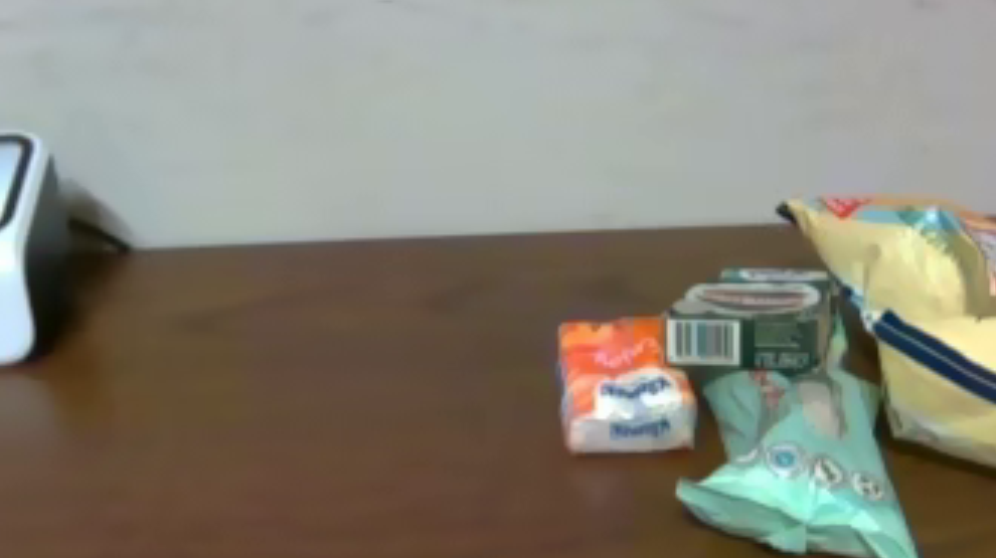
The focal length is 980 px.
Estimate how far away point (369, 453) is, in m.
0.423
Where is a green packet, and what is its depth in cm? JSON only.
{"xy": [798, 496], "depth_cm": 33.8}
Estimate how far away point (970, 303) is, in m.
0.373
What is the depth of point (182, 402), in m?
0.463
